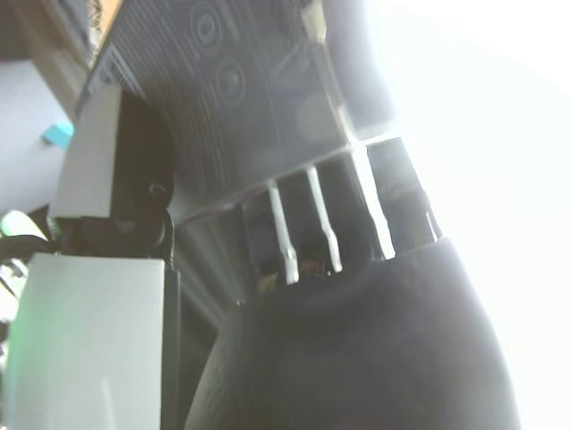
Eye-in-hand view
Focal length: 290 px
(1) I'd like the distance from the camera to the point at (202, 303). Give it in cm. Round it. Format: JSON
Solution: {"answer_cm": 87}
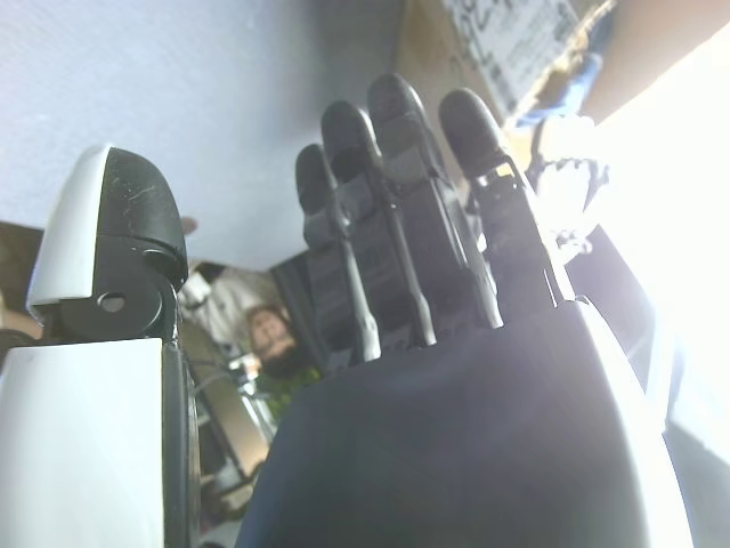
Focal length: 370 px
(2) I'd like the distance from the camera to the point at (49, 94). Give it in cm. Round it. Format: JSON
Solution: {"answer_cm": 21}
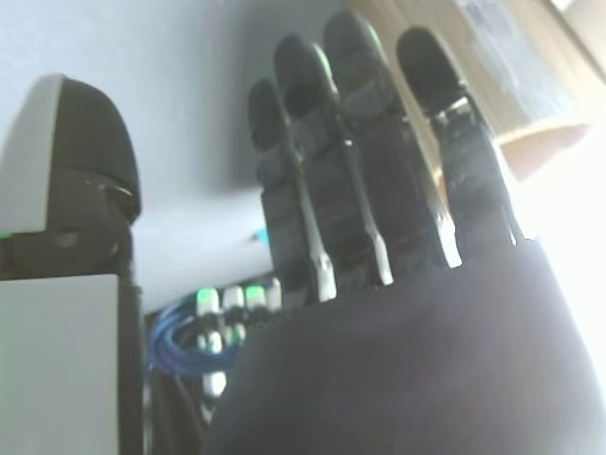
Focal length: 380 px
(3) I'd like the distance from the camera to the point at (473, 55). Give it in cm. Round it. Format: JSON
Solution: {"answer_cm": 23}
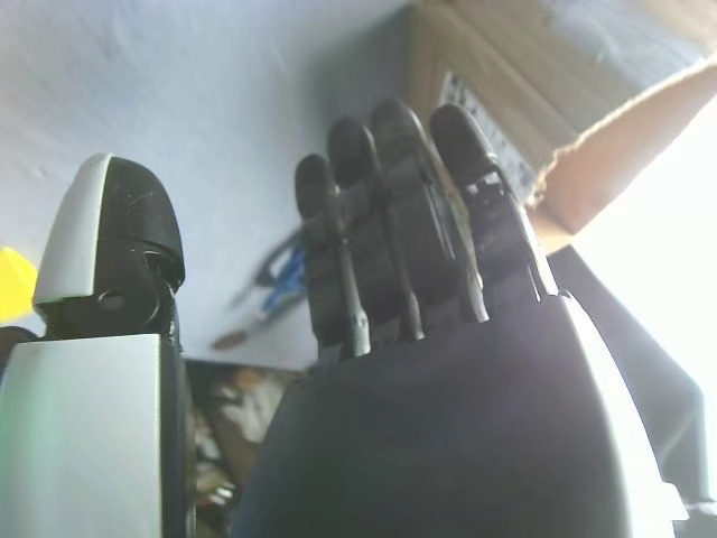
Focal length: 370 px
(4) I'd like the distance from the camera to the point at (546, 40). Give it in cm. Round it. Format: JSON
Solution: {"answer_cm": 21}
